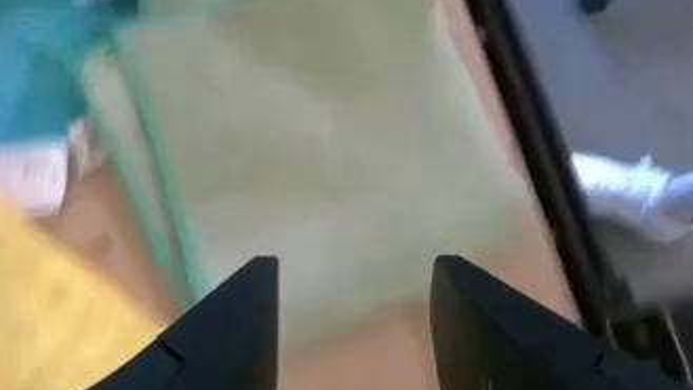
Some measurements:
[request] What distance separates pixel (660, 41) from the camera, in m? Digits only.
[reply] 1.557
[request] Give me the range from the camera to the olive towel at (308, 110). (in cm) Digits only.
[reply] 39.1
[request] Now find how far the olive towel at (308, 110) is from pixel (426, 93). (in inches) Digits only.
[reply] 2.9
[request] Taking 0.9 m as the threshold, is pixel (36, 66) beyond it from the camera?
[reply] Nope.
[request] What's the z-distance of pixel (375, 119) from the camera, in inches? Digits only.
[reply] 15.7
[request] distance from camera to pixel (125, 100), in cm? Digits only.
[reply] 35.8
